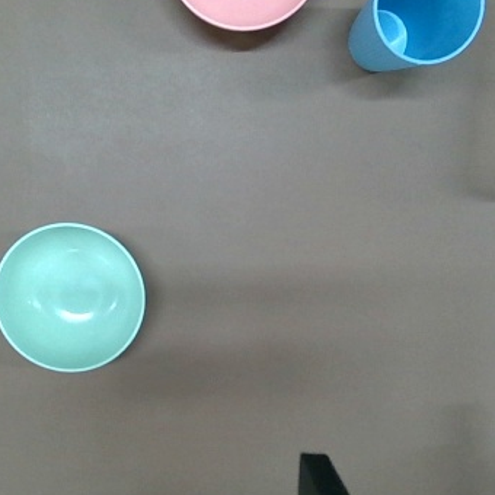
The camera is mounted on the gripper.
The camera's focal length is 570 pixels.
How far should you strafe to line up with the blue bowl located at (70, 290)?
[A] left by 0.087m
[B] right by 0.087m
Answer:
[A] left by 0.087m
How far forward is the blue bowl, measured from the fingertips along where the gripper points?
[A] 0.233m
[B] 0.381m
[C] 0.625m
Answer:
[B] 0.381m
